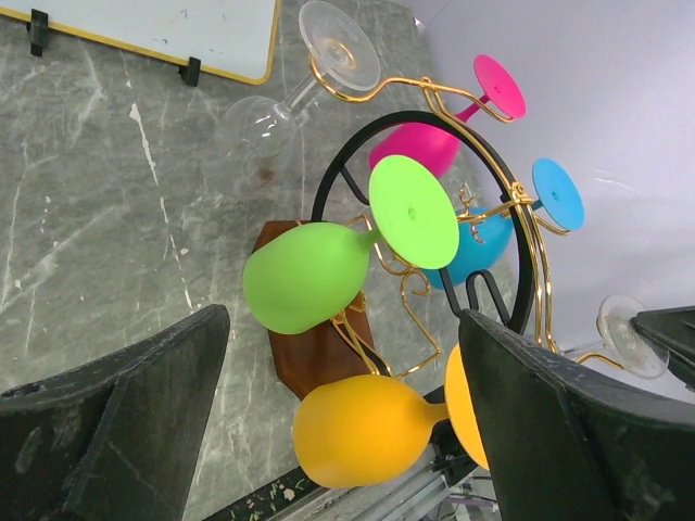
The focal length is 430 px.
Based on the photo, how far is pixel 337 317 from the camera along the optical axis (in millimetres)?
497

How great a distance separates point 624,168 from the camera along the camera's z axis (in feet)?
2.22

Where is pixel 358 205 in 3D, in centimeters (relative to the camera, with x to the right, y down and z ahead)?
(1.8, -8.4, 62.0)

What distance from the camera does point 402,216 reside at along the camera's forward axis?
0.25 m

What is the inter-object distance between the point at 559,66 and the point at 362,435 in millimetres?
726

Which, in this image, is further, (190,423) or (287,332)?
(287,332)

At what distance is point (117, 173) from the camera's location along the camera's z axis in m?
0.43

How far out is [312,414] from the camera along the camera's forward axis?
0.32m

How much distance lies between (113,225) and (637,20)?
2.544 feet

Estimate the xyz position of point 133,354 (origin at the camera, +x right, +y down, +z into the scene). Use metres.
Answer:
(-0.049, 0.021, 0.097)

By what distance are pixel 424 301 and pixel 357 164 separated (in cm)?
22.9

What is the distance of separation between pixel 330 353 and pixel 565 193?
0.30 meters

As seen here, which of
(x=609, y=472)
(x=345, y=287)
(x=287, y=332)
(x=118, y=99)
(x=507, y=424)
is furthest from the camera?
(x=118, y=99)

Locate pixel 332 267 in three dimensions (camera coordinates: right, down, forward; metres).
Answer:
(-0.009, 0.003, 0.298)

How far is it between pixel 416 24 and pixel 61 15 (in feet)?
2.27

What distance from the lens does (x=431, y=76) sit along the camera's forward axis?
0.85 meters

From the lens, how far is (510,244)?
2.735ft

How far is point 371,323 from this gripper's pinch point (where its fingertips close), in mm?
425

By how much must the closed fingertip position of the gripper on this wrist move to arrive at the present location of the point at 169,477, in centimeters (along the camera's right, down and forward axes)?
(-4.5, 3.4, -4.5)

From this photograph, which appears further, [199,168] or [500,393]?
[199,168]

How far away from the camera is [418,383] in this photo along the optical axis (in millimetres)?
586

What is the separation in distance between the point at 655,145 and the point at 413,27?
502mm

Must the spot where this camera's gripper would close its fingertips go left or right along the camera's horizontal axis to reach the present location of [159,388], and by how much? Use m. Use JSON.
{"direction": "left", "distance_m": 0.043}

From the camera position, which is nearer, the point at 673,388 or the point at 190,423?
the point at 190,423

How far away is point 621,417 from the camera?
6.0 cm

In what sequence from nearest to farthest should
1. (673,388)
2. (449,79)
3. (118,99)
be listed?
1. (118,99)
2. (673,388)
3. (449,79)

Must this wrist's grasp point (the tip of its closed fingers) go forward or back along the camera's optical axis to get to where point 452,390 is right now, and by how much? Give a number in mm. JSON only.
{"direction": "forward", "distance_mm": 70}
